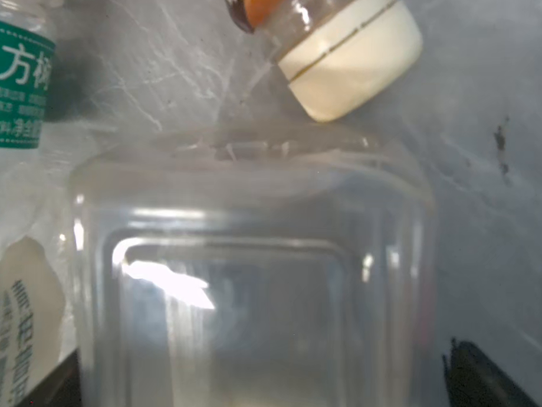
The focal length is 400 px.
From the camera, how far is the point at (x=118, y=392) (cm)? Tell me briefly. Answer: About 8.5 cm from the camera.
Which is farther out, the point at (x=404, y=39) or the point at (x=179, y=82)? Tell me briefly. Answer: Farther: the point at (x=179, y=82)
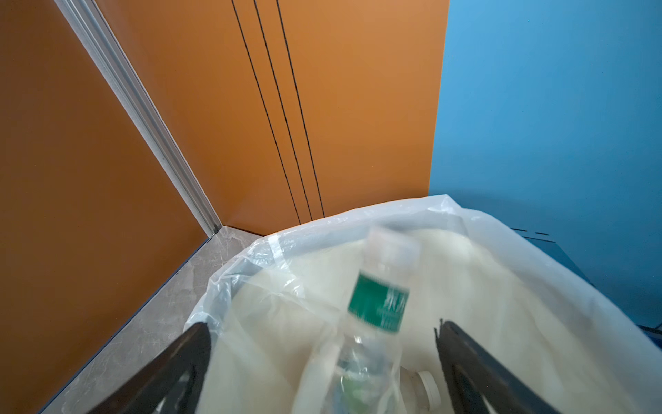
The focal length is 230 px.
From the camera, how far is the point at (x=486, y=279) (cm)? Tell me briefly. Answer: About 18.7 cm from the camera.
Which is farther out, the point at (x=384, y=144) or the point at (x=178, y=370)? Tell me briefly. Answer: Farther: the point at (x=384, y=144)
